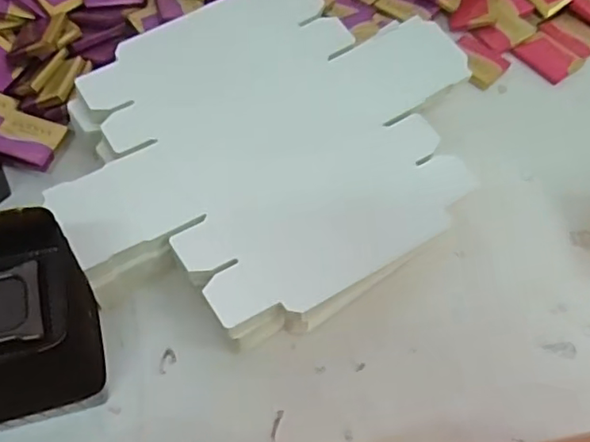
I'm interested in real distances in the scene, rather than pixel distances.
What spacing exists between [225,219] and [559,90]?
0.259 meters

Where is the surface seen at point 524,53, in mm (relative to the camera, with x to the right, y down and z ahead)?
(161, -118, 417)

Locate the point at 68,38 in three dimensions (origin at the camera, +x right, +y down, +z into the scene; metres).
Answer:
(-0.143, -0.116, 0.360)

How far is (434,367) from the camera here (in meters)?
0.296

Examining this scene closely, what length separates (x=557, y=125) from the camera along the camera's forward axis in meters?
0.398

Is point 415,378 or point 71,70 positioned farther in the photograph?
point 71,70

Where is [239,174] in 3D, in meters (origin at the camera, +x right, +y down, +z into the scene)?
(-0.029, -0.025, 0.309)

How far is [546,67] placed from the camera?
0.412 metres

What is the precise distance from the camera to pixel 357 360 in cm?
29.5

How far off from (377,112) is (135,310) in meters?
0.172

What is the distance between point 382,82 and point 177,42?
0.401 feet

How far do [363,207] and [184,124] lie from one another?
108mm

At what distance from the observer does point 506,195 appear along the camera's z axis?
36.0 centimetres

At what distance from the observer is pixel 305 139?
1.063 ft

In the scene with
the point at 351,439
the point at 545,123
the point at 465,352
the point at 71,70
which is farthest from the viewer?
the point at 545,123

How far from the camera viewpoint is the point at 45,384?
0.221 m

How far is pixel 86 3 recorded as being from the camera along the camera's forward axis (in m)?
0.383

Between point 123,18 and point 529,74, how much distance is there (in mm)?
278

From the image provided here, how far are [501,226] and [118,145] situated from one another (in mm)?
222

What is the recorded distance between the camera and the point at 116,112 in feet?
1.037

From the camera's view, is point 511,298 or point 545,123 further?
point 545,123

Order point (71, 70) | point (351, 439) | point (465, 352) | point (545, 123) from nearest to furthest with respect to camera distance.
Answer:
point (351, 439)
point (465, 352)
point (71, 70)
point (545, 123)

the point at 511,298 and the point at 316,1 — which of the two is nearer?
the point at 511,298
